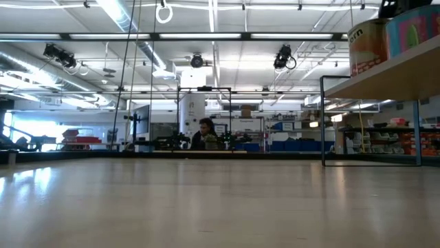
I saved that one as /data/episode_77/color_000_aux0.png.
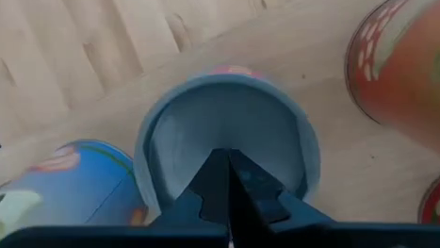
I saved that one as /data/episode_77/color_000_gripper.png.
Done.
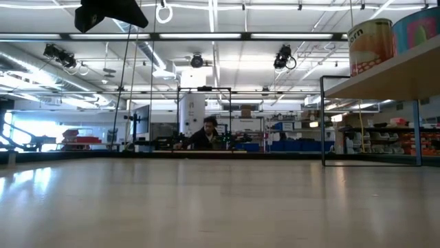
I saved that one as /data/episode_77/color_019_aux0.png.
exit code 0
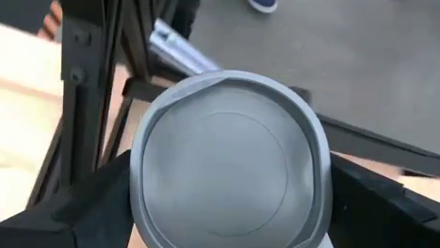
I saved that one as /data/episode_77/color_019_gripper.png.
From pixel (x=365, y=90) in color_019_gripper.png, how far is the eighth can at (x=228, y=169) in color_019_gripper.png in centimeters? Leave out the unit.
139.3

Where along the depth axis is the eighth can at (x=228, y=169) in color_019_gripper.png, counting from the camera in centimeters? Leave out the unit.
10.2

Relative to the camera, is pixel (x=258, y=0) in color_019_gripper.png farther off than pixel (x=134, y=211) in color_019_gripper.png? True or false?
True

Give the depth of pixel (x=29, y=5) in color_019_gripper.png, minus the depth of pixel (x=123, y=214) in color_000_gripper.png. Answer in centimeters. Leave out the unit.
81.9

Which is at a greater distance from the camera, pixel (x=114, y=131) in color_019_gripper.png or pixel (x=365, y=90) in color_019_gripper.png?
pixel (x=365, y=90) in color_019_gripper.png

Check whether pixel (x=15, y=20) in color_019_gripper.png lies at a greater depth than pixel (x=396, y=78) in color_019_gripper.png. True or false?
False

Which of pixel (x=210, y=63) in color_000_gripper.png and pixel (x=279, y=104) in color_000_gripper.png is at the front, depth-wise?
pixel (x=279, y=104) in color_000_gripper.png

